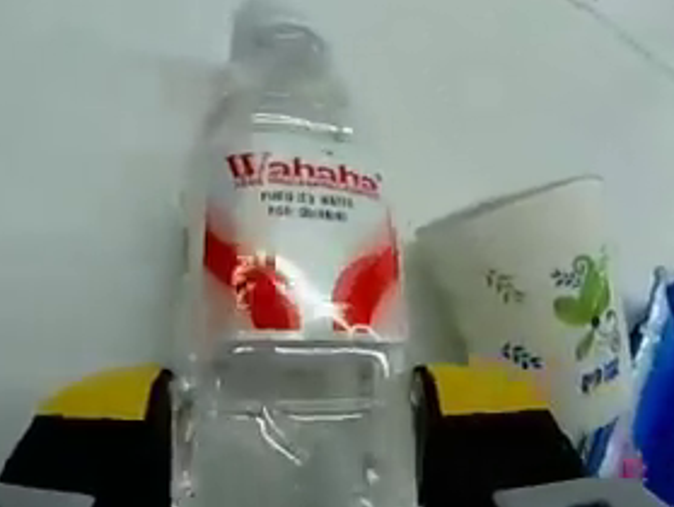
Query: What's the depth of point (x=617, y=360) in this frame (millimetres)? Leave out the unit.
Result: 145
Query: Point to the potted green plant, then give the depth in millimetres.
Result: no potted green plant in this image
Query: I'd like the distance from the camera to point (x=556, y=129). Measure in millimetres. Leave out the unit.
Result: 270
